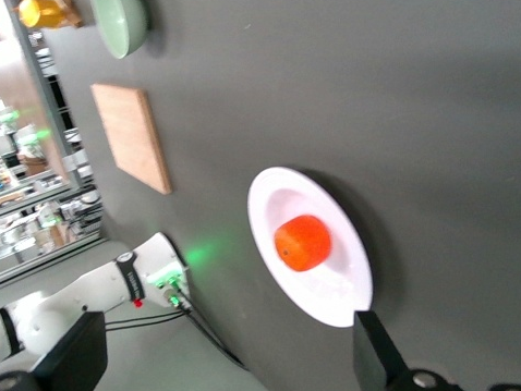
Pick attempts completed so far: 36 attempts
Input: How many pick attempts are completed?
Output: 36 attempts have been completed.
Input: Camera-to-orange at (303, 244) range?
Output: 506 millimetres
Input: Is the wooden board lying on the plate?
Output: No, the wooden board is not on the plate.
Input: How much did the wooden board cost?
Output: I can't tell the wooden board's price from a photo.
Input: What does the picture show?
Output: A grey tabletop holds a pale oval plate with an orange item on it, a wooden board, a green bowl and a yellow object, with a white robot arm at the left.
Input: Please work out how wide the orange at (303, 244) is.
Output: 68 millimetres
